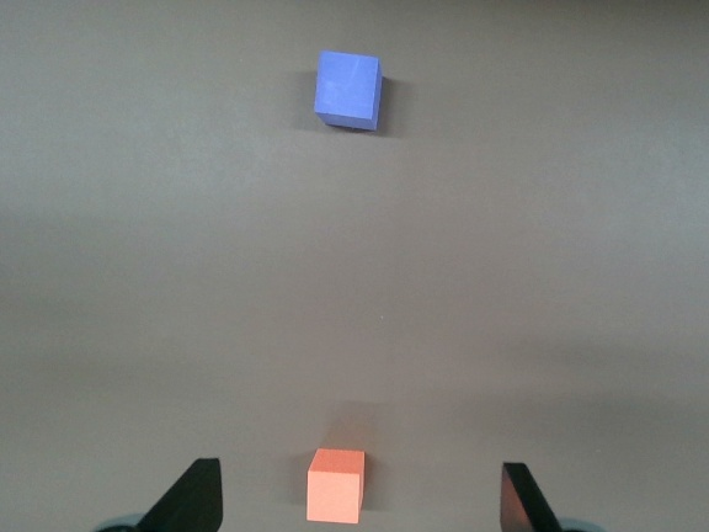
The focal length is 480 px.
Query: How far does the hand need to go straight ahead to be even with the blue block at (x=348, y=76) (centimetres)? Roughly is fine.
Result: 34cm along the approach axis.
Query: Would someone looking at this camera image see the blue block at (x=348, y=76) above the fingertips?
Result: Yes.
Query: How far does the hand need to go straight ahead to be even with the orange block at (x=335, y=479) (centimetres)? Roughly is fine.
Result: 37cm along the approach axis.
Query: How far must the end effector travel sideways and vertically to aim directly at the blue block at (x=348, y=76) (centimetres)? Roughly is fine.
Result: 3cm to the left and 24cm up in the gripper frame.
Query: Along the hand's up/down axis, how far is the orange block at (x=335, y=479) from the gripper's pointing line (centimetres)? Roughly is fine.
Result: Target offset 19cm down.
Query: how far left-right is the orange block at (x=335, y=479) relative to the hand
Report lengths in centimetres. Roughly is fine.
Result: Close to 6cm to the left.
